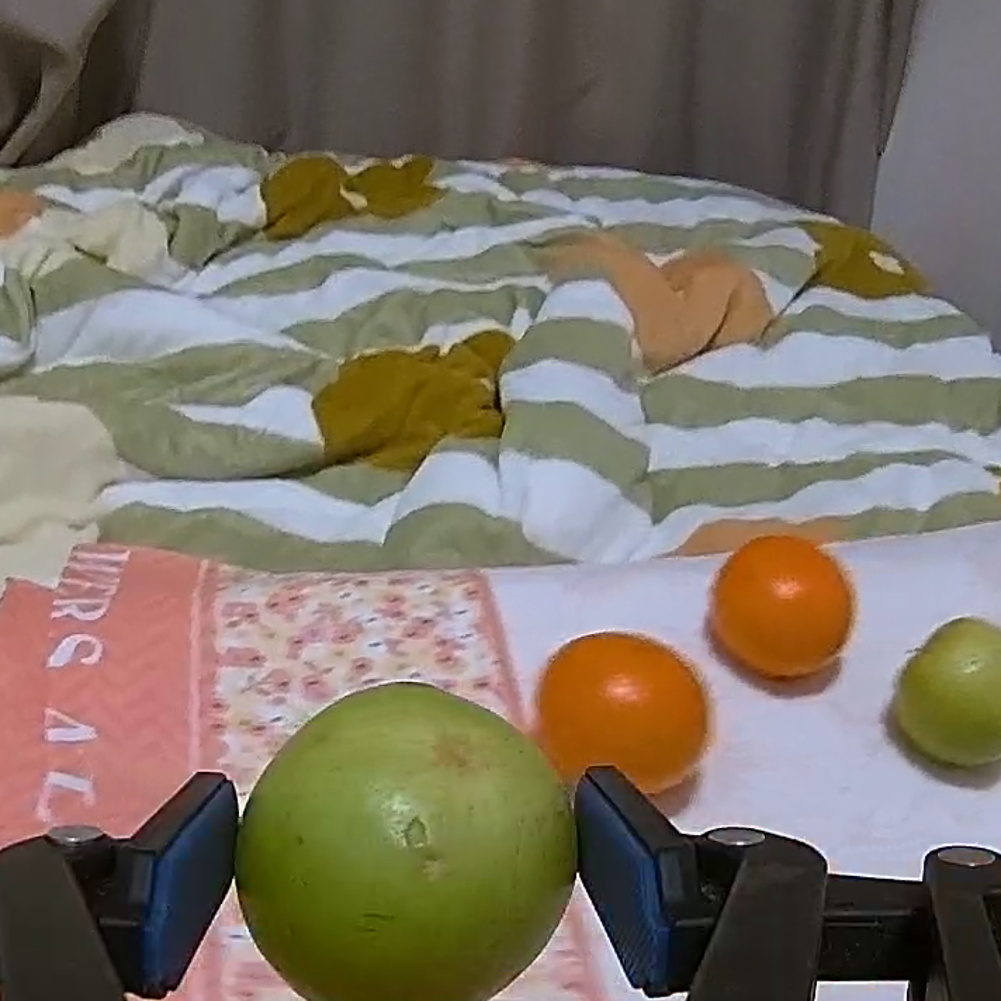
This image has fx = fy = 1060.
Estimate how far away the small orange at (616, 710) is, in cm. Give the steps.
Actual size: about 5.6 cm
Edge pixels: (537, 697), (708, 725)
Size in the image = sqrt((708 - 537)^2 + (725 - 697)^2) = 173 px
Distance = focal length * actual size / size in the image = 1060 * 5.6 / 173 = 34.3 cm
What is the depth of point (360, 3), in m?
1.287
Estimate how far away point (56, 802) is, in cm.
31.1
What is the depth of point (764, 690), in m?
0.385
